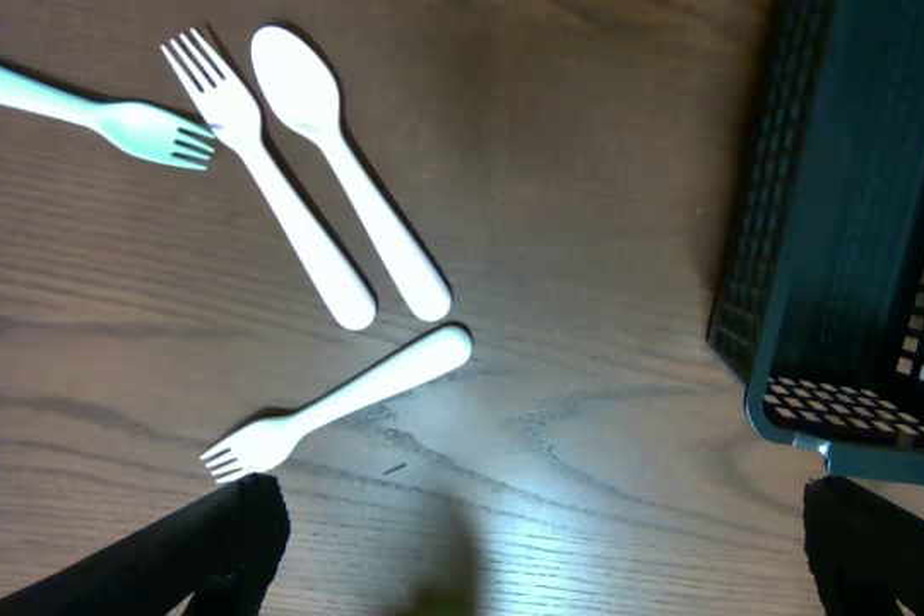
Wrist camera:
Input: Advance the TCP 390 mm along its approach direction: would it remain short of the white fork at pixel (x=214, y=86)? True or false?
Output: False
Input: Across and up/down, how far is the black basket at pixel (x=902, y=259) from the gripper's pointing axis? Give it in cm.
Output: 20.4 cm to the right, 3.8 cm down
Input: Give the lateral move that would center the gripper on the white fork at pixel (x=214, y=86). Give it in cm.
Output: 15.7 cm to the left
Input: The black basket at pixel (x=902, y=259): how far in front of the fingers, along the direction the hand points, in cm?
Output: Approx. 21.7 cm
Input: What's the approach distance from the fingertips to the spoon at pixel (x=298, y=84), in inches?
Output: Approx. 8.6 in
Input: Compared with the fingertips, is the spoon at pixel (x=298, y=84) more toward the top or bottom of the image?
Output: Top
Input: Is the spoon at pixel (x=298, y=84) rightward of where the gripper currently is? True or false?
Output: False
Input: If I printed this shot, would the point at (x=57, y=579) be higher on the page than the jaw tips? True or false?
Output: False
